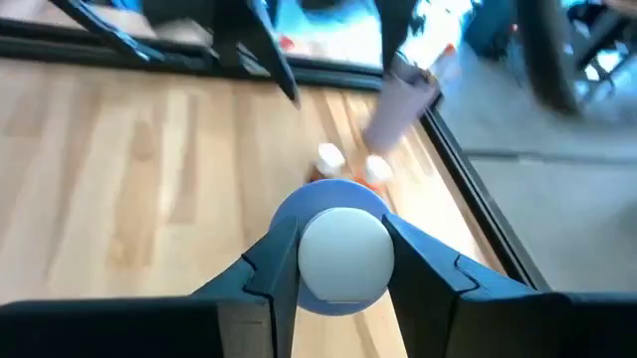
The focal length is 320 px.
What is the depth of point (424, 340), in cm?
7.8
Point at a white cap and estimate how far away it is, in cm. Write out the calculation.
Location: (330, 160)
Edge pixels: (318, 157), (344, 162)
Size in the image = √((344 - 318)² + (162 - 157)²) = 26 px
True size ≈ 3.0 cm
Depth = focal length · true size / size in the image = 320 · 3.0 / 26 = 36.9 cm
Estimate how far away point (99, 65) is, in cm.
49.1
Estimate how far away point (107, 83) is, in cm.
47.9
